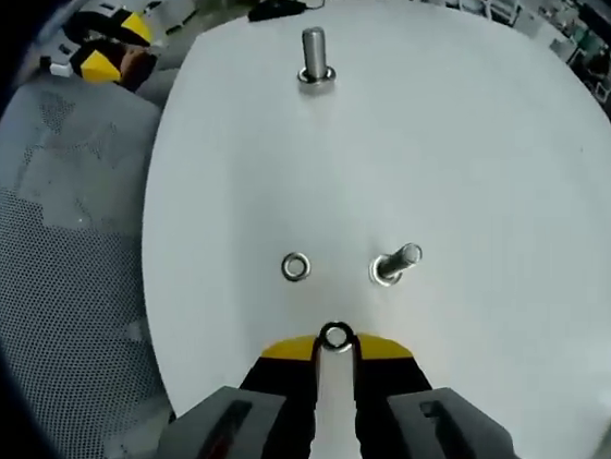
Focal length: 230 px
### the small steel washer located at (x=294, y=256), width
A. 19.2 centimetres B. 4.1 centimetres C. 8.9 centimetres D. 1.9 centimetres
D

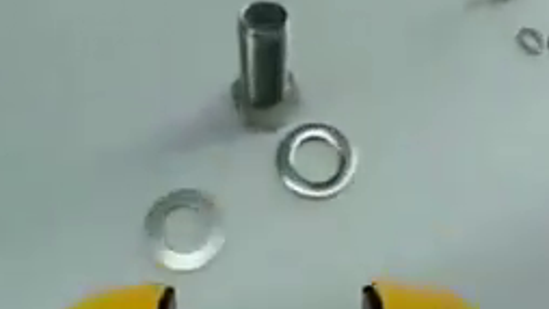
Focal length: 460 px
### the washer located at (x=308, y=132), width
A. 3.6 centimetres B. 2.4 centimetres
A

